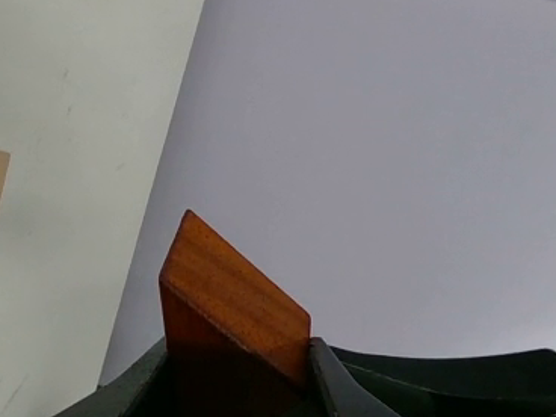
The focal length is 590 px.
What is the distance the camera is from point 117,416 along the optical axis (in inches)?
3.39

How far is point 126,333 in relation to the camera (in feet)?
2.88

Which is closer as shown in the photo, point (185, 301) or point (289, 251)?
point (185, 301)

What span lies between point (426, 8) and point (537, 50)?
15.7 cm

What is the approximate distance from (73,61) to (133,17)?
0.12m

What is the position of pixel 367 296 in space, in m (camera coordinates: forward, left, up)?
(0.832, -0.127, -0.126)

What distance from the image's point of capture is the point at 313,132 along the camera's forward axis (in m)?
0.85

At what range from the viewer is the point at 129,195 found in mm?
769

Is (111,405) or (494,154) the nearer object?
(111,405)

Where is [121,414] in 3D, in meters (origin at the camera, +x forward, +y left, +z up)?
(0.087, 0.024, -0.031)

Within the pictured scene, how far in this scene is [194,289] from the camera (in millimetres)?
118

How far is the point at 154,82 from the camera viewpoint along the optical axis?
752 mm

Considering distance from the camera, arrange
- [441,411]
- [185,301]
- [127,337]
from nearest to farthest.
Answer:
[185,301] → [441,411] → [127,337]

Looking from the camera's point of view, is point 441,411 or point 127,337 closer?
point 441,411

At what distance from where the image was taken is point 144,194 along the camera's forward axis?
81.3 centimetres

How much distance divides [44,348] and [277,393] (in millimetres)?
595

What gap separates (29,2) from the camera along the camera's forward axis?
1.558 feet

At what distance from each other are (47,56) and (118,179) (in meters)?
0.23

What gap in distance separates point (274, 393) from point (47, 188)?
50.1cm

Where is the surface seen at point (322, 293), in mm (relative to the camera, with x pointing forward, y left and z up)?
(841, -64, -123)

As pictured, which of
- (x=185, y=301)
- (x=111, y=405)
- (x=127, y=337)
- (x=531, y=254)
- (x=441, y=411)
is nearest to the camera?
(x=111, y=405)

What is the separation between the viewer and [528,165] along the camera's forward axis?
80.7 cm

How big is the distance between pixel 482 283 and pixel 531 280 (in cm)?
6.3
